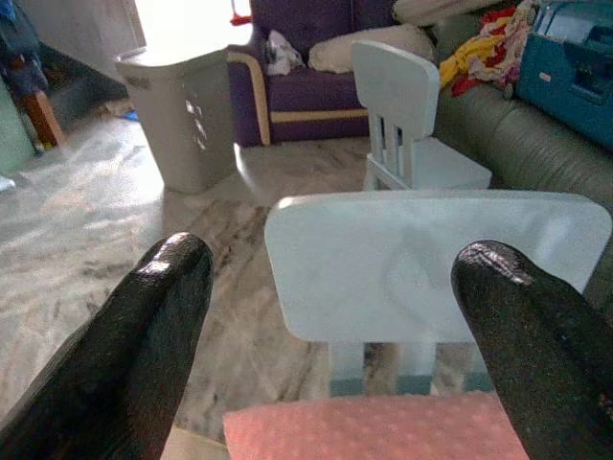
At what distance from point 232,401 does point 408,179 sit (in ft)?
2.409

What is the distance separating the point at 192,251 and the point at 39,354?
1249 mm

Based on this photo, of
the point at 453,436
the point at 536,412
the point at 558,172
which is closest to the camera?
the point at 536,412

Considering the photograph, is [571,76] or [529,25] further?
[529,25]

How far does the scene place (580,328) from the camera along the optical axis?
6.5cm

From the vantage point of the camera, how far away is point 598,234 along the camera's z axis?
1.327 ft

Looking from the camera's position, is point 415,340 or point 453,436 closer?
point 453,436

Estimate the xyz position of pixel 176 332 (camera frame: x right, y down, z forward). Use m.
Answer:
(-0.027, 0.021, 0.077)

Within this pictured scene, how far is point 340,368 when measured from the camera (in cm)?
51.1

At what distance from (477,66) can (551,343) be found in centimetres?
151.7

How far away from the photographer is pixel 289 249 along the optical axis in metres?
0.429

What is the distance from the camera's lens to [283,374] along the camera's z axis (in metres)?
0.972

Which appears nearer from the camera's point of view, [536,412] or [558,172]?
[536,412]

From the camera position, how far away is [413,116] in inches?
36.89

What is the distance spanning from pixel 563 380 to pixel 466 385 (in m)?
0.526

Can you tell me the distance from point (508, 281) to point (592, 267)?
0.431 metres

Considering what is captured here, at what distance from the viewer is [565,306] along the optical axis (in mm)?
70

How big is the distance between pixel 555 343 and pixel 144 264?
0.081 meters

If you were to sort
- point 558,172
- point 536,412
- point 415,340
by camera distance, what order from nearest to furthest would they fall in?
point 536,412
point 415,340
point 558,172

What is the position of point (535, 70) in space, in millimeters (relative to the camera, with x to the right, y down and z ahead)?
(628, -441, 1085)

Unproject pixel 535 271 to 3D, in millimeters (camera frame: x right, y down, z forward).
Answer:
(47, 9, 81)

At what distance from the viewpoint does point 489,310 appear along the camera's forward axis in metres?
0.088

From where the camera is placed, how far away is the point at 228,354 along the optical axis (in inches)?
40.53
